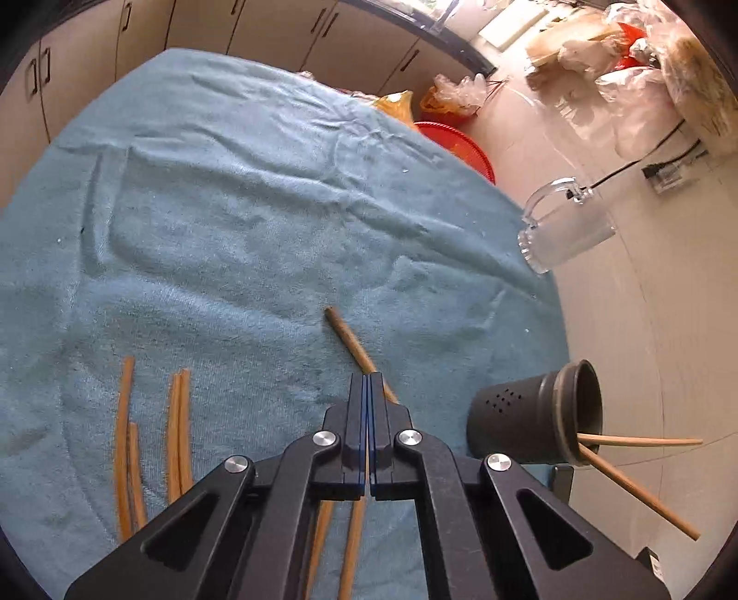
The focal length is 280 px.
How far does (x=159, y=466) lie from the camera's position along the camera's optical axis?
0.337 feet

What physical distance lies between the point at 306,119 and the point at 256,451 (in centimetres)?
29.9

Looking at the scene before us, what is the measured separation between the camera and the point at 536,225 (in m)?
0.37

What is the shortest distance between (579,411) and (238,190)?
32.6 cm

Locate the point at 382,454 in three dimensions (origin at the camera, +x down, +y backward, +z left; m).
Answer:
(0.043, -0.076, -0.005)

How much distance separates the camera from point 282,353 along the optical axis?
16.3cm

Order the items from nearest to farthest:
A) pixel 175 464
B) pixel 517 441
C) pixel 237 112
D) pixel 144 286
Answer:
pixel 175 464, pixel 144 286, pixel 517 441, pixel 237 112

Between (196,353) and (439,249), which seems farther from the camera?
(439,249)

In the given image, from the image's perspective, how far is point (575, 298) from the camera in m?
0.48

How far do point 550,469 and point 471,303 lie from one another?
24.5cm

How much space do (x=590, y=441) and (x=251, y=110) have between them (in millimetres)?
421

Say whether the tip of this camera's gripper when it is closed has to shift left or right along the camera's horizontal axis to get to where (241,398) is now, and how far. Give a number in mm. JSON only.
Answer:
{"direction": "left", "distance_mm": 70}

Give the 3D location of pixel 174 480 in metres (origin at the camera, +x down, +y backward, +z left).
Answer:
(0.091, -0.103, 0.101)

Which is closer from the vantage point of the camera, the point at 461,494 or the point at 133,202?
the point at 461,494

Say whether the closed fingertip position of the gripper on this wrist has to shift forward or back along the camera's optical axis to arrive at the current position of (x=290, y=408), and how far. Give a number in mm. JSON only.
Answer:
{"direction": "forward", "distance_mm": 23}

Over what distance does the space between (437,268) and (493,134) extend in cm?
86.5

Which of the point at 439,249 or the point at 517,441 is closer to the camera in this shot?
the point at 517,441

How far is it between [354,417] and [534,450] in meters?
0.16

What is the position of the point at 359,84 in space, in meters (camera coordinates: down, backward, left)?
(-0.983, -0.964, 0.034)

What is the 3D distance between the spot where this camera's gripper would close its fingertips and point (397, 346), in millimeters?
79

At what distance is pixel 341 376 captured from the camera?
17.7 cm

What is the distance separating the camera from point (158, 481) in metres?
0.10

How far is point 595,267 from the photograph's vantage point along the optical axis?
44.1 cm

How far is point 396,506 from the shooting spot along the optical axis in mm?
161

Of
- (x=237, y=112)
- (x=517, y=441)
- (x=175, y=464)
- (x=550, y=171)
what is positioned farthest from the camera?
(x=550, y=171)

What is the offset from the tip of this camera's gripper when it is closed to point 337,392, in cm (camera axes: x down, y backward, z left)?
(1.8, -4.1, 1.8)

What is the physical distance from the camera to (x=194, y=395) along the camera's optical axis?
0.420ft
